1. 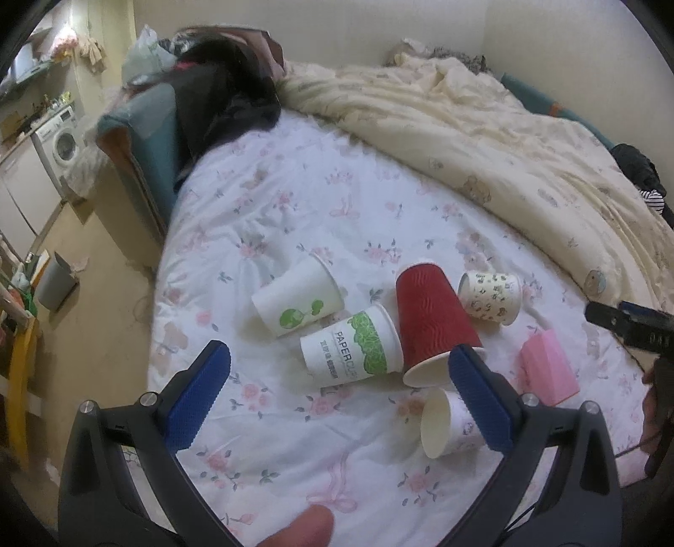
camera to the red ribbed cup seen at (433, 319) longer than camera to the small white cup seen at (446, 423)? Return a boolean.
True
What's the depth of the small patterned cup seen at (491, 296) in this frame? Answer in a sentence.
The small patterned cup seen at (491, 296) sits 27.1 centimeters from the camera.
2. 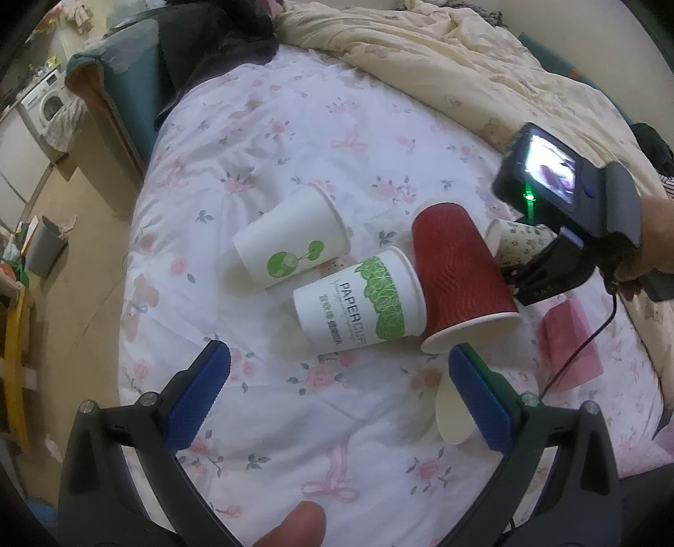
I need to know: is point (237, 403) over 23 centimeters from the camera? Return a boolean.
False
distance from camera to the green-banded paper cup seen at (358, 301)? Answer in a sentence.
The green-banded paper cup seen at (358, 301) lies at roughly 17.0 centimeters from the camera.
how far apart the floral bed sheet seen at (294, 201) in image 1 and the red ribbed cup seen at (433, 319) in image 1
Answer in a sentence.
The segment joining the floral bed sheet seen at (294, 201) in image 1 and the red ribbed cup seen at (433, 319) in image 1 has a length of 29.4 centimeters.
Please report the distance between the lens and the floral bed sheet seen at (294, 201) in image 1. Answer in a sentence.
The floral bed sheet seen at (294, 201) in image 1 has a depth from the camera of 41.5 centimeters.
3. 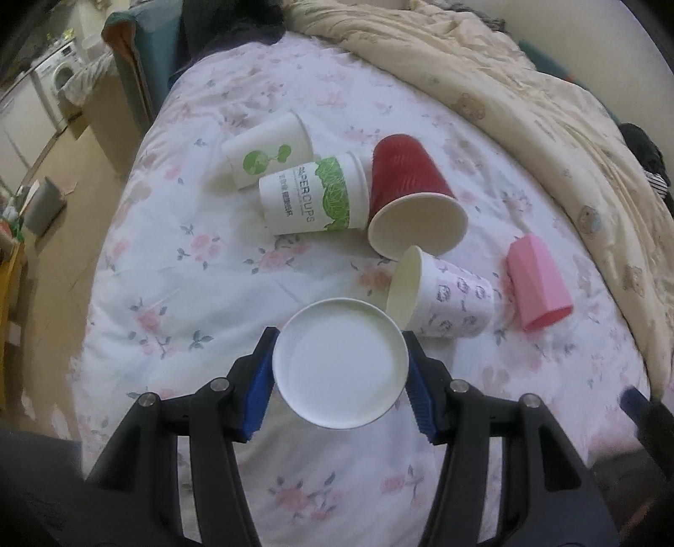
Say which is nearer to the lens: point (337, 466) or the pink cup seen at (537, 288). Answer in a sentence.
Of point (337, 466) and the pink cup seen at (537, 288), nearest the camera position is point (337, 466).
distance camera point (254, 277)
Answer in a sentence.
The range from the camera to point (254, 277) is 21.3 centimeters.
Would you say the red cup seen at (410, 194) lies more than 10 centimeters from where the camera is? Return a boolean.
True
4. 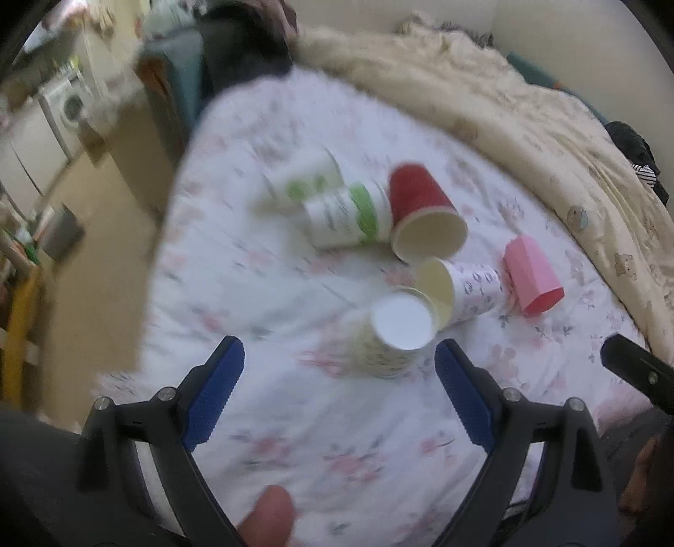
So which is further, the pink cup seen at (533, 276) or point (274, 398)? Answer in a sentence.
Of the pink cup seen at (533, 276) and point (274, 398), the more distant from the viewpoint is the pink cup seen at (533, 276).
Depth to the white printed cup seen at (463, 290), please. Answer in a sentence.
The camera sees the white printed cup seen at (463, 290) at a depth of 22.3 centimeters.
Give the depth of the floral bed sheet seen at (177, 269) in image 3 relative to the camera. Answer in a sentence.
From where the picture was taken, the floral bed sheet seen at (177, 269) in image 3 is about 20.3 centimeters away.
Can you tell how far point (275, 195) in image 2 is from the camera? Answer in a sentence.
Looking through the camera, point (275, 195) in image 2 is about 27.5 centimeters away.
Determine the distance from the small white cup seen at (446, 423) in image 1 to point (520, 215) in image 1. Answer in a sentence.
The real-world distance between the small white cup seen at (446, 423) in image 1 and point (520, 215) in image 1 is approximately 37.8 centimeters.
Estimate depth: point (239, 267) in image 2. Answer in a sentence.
Looking through the camera, point (239, 267) in image 2 is about 23.3 centimeters away.
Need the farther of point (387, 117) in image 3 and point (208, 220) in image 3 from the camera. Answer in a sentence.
Between point (208, 220) in image 3 and point (387, 117) in image 3, the one that lies farther from the camera is point (387, 117) in image 3.
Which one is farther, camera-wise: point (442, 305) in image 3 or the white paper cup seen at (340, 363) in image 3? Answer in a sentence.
Measured from the camera, the farther of point (442, 305) in image 3 and the white paper cup seen at (340, 363) in image 3 is point (442, 305) in image 3.
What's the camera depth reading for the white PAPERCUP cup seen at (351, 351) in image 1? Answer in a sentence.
The white PAPERCUP cup seen at (351, 351) in image 1 appears at a camera distance of 21.7 centimeters.
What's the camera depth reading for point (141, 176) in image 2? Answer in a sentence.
From where the picture was taken, point (141, 176) in image 2 is about 30.8 centimeters away.
